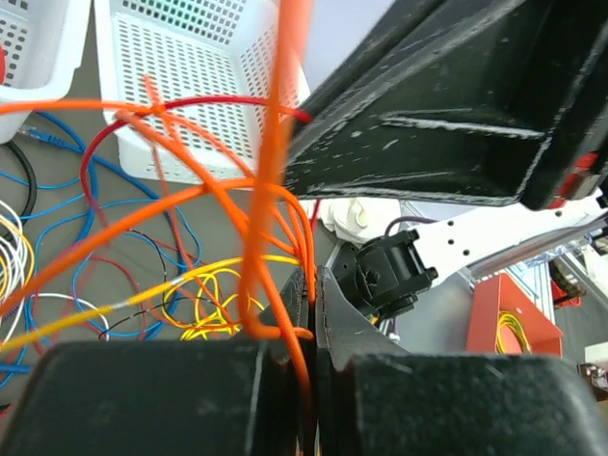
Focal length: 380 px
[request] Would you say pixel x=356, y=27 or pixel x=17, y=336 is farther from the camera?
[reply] The more distant is pixel x=356, y=27.
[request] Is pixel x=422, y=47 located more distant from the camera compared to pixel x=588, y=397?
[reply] yes
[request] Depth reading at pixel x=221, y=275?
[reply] Maybe 43.6 cm.
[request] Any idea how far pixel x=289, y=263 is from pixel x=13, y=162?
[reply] Around 31.6 cm, point to point.
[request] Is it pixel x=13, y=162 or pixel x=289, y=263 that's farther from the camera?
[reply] The more distant is pixel x=289, y=263.
